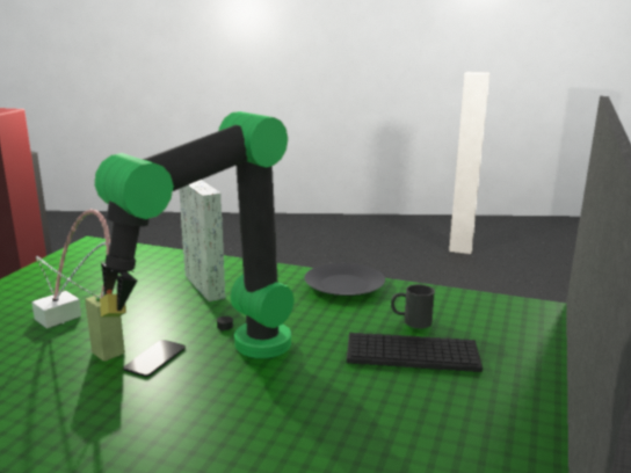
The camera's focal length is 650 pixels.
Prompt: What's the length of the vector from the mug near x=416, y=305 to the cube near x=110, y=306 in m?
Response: 0.77 metres

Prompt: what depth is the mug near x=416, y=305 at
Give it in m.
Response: 1.65 metres

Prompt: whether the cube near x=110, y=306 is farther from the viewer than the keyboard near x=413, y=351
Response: no

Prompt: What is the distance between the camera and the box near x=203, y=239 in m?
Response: 1.75 metres

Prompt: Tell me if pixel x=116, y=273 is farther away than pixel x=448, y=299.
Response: no

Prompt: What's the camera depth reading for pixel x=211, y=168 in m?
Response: 1.29 metres

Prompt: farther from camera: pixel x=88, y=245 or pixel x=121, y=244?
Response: pixel x=88, y=245

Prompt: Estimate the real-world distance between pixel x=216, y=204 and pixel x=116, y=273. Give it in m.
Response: 0.50 metres

